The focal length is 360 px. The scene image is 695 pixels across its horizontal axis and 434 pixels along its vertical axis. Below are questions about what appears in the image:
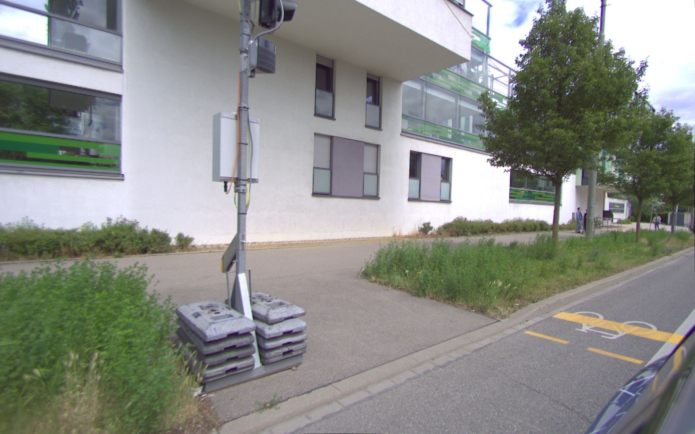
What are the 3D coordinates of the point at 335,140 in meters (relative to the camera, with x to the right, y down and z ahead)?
(-0.29, -2.71, 13.99)

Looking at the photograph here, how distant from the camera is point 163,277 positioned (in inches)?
258

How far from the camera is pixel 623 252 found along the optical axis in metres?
12.5

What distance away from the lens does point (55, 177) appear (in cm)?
860

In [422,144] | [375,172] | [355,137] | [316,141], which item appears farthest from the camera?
[422,144]

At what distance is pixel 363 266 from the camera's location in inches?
320

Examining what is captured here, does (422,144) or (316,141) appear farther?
(422,144)

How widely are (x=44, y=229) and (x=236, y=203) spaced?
483 cm

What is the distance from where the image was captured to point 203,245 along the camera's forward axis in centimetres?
1085

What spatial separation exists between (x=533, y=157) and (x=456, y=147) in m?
9.36

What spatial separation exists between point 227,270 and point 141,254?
2733 mm

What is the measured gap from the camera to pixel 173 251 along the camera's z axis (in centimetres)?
916

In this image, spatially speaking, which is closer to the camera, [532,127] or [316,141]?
[532,127]

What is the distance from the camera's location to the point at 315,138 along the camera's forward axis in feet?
44.5

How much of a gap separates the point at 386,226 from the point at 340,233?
2.68m

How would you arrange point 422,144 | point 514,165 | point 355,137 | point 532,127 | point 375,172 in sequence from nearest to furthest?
point 532,127 → point 514,165 → point 355,137 → point 375,172 → point 422,144

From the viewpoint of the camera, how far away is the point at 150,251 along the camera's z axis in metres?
8.64

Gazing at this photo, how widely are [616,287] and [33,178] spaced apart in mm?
13180

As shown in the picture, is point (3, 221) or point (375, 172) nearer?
point (3, 221)

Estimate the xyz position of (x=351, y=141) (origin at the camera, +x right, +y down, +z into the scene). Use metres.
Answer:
(0.35, -2.79, 14.51)

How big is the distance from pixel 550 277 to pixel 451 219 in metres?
11.9

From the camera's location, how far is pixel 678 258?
13221 mm

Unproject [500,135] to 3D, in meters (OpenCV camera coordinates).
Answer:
(4.60, -2.17, 10.46)
